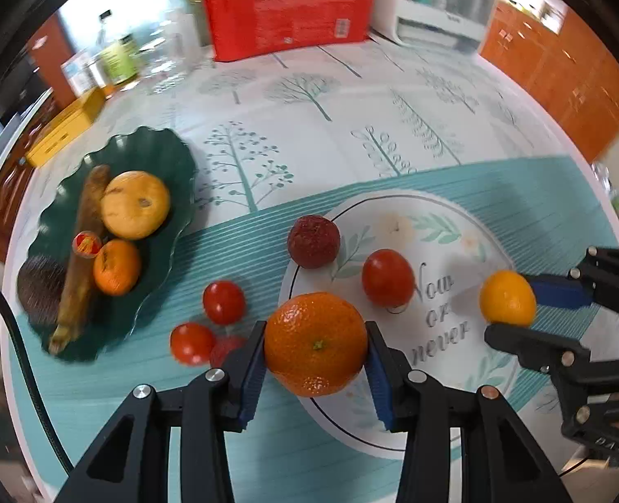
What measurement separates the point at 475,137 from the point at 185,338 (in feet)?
1.157

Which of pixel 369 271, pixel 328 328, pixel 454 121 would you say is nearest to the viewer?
pixel 328 328

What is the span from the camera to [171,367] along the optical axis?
140 millimetres

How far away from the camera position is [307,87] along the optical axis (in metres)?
0.266

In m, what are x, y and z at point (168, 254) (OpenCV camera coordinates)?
(-0.094, 0.001, 0.149)

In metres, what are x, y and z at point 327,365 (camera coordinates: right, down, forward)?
(0.007, 0.044, 0.090)

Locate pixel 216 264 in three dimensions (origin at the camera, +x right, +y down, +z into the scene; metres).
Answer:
(-0.066, 0.009, 0.171)

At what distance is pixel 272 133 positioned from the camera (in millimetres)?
226

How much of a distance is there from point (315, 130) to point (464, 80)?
342 millimetres

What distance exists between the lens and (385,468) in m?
0.112

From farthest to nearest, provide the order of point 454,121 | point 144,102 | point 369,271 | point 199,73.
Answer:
point 199,73
point 144,102
point 454,121
point 369,271

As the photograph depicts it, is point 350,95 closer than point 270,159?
No

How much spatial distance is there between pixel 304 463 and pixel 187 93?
42.8 cm

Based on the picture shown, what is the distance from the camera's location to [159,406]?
60 mm

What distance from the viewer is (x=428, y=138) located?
0.750ft

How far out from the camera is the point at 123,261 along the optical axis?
0.139m

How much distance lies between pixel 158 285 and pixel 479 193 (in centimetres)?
28.0

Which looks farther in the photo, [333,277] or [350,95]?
[350,95]

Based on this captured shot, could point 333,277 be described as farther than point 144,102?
No

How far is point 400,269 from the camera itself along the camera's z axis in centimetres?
14.2

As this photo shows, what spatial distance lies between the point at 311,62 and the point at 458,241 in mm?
324

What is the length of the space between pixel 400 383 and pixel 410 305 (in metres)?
0.096

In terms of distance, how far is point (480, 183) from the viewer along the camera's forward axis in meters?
0.206
